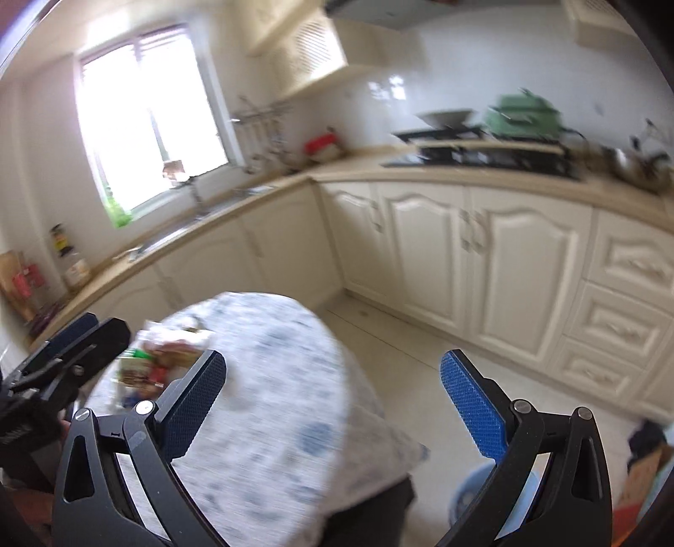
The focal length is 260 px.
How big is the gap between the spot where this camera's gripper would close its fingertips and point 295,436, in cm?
17.9

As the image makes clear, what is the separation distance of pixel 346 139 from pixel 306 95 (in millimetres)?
449

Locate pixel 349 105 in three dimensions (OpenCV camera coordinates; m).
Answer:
(0.122, -1.149, 1.473)

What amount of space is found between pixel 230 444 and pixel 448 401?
89.2cm

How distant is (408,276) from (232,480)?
3.369 ft

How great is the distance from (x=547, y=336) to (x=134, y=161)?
225.8 centimetres

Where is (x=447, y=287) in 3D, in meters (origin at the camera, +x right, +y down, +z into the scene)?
(0.456, 0.042, 0.948)

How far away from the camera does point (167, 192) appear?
4.492 feet

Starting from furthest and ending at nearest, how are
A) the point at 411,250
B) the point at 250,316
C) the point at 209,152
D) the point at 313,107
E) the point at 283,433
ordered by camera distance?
the point at 313,107, the point at 209,152, the point at 411,250, the point at 250,316, the point at 283,433

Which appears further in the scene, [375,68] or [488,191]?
[375,68]

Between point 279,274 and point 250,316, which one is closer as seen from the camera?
point 250,316

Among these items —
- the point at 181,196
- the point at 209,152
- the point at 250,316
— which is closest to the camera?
the point at 250,316

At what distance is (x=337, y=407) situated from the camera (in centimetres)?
26.2

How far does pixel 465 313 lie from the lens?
3.068 feet

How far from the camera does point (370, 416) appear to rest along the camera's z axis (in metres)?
0.27

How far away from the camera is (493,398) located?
0.07 metres

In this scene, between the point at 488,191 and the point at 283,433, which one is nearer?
the point at 283,433

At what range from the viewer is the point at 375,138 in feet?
4.90

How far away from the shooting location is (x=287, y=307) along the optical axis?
0.46m

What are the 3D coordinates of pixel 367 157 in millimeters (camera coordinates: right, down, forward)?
(208, -680, 1377)

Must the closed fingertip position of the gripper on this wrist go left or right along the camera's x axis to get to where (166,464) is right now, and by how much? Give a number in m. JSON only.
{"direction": "left", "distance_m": 0.042}

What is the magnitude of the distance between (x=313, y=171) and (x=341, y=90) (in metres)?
0.69

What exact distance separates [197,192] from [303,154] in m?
0.80

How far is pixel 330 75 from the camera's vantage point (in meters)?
1.12

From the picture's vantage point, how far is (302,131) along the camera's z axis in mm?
1701

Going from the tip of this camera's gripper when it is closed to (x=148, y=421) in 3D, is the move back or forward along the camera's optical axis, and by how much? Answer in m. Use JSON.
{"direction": "back", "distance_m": 0.073}

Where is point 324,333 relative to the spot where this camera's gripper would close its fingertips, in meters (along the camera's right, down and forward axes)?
(-0.010, 0.047, 0.248)
